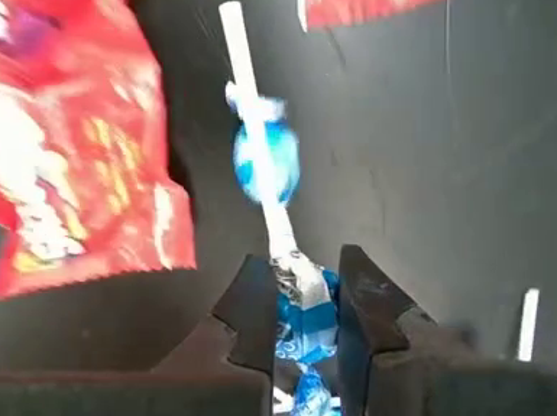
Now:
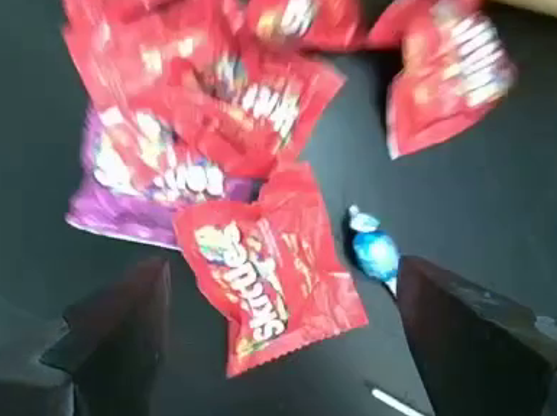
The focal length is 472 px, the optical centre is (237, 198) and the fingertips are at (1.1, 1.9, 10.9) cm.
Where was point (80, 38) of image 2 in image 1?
out of view
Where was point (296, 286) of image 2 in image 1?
[102, 199]
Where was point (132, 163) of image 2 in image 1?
out of view
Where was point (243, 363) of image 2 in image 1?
[22, 283]
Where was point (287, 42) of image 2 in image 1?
out of view
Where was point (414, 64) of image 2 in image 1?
out of view
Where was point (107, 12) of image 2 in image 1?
out of view
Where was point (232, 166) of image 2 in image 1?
out of view
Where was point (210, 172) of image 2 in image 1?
out of view
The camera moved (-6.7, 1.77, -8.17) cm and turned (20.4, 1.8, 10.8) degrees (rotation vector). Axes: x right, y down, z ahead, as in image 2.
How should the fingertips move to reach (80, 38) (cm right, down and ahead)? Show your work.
In image 1: out of view, so can't triangulate
Depth by eye ≈ 20.8 cm
Right of the camera = (x - centre x) × depth / focal length = (80 - 237) × 20.8 / 472 = -6.9 cm
Down from the camera = (y - centre y) × depth / focal length = (38 - 198) × 20.8 / 472 = -7.1 cm
Offset = (right, down, depth) - fingertips = (-6.9, -7.1, 20.8) - (1.1, 1.9, 10.9) = (-8.0, -9.0, 9.9) cm
Between the fingers? no
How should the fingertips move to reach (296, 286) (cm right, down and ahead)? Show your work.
In image 1: (102, 199)
Lens distortion: small
Without the rotation = (102, 199) rotated by (-20.4, -1.8, -10.8) degrees = (94, 405)
Disparity in x = 94 - 296 = -202 px
Pixels from centre = 94 - 237 = -143 px
Depth = (focal length × move right - pixels from centre × move ahead) / disparity = (472 × (-6.7) - (-143) × (-8.17)) / (-202) = (-3162.4 - 1168.31) / (-202) = -4330.71 / (-202) = 21.4 cm
Right of the camera = (x - centre x) × depth / focal length = (296 - 237) × 21.4 / 472 = 2.7 cm
Down from the camera = (y - centre y) × depth / focal length = (286 - 198) × 21.4 / 472 = 4.0 cm
Offset = (right, down, depth) - fingertips = (2.7, 4.0, 21.4) - (1.1, 1.9, 10.9) = (1.6, 2.1, 10.5) cm
Between the fingers? no
